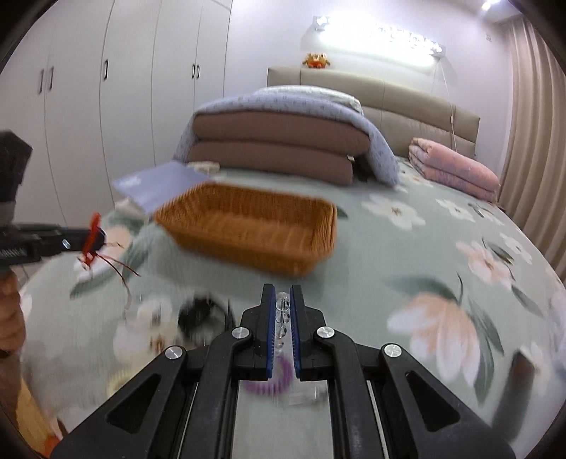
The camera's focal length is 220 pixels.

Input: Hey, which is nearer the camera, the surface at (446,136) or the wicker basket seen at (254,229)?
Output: The wicker basket seen at (254,229).
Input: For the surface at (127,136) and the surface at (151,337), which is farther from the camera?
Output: The surface at (127,136).
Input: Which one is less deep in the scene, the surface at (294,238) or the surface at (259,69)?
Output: The surface at (294,238).
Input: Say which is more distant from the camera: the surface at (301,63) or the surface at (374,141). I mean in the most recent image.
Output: The surface at (301,63).
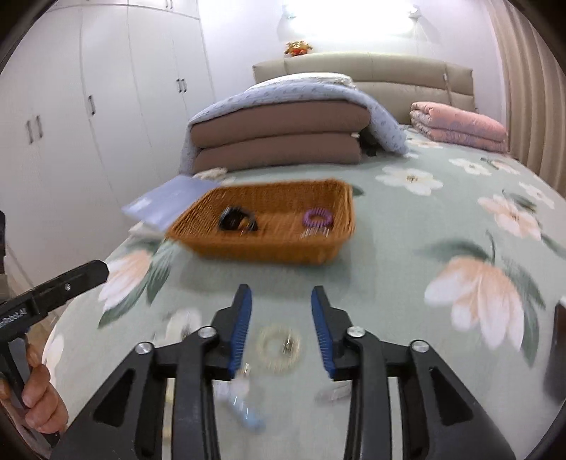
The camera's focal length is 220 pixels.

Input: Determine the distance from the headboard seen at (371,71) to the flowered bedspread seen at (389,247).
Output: Approx. 1.584 m.
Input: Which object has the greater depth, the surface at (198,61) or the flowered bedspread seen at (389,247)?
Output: The surface at (198,61).
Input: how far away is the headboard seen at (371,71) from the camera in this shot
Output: Approx. 1.159 m.
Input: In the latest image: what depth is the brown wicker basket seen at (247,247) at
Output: Approx. 0.282 m.
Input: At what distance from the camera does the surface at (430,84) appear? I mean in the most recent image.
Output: Approx. 1.057 m.
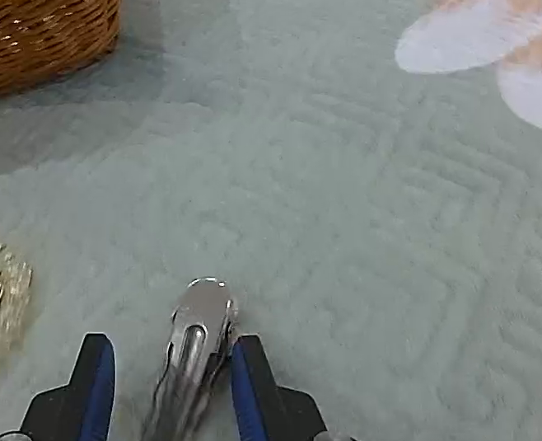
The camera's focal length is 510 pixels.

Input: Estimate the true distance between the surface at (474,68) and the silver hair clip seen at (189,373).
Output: Approx. 0.154 m.
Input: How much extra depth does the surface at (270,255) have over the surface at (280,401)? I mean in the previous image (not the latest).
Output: Approx. 0.134 m.
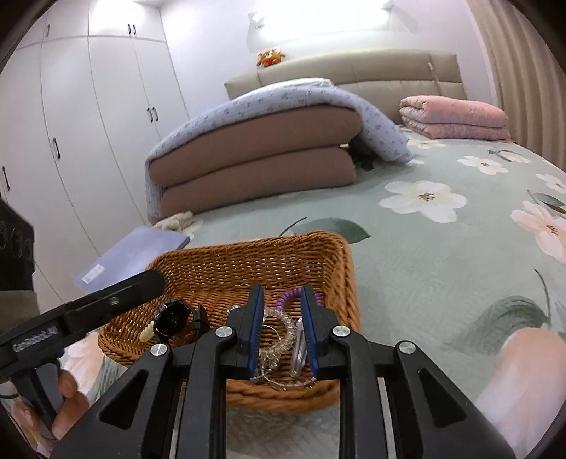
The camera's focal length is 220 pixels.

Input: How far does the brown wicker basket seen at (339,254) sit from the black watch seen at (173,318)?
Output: Approx. 0.185 m.
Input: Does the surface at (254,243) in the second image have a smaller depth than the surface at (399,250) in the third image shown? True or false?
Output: False.
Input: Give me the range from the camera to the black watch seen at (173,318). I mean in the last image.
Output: Approx. 0.201 m.
